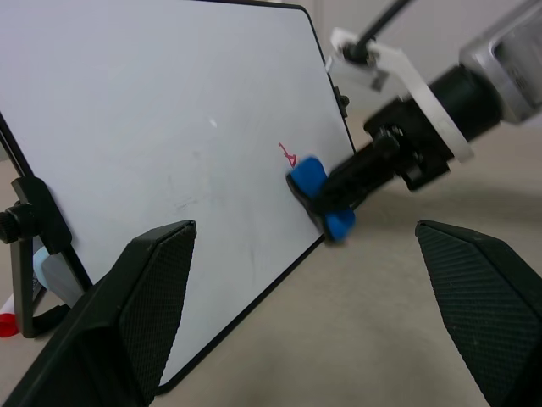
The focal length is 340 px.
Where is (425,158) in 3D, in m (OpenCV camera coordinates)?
(0.107, -0.032, 0.229)

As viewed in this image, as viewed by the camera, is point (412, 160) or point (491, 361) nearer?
point (491, 361)

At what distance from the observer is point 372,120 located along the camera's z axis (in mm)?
242

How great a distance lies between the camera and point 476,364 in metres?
0.07

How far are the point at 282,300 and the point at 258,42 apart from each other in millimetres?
214

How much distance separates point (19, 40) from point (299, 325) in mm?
223

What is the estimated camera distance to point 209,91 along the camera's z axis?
238 mm

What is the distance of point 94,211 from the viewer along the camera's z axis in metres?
0.17

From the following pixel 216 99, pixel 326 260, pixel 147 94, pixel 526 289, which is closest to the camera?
pixel 526 289

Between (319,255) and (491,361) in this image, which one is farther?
(319,255)

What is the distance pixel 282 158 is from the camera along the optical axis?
0.947 feet

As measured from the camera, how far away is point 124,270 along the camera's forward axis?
6.7 centimetres

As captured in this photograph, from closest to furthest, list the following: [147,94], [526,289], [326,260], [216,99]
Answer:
[526,289] < [147,94] < [216,99] < [326,260]

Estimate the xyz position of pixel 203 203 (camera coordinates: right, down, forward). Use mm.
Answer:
(-44, 0, 223)

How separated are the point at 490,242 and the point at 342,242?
237mm

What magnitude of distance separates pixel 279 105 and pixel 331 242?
5.23 inches

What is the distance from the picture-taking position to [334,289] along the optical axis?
256 mm

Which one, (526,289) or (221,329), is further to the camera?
(221,329)

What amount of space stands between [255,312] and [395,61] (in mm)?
194

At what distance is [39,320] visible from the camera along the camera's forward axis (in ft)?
0.78

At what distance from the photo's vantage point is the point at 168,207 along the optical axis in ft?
0.67

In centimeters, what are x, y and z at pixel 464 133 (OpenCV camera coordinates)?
(12.9, -4.7, 22.0)

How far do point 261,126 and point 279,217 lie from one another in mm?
76
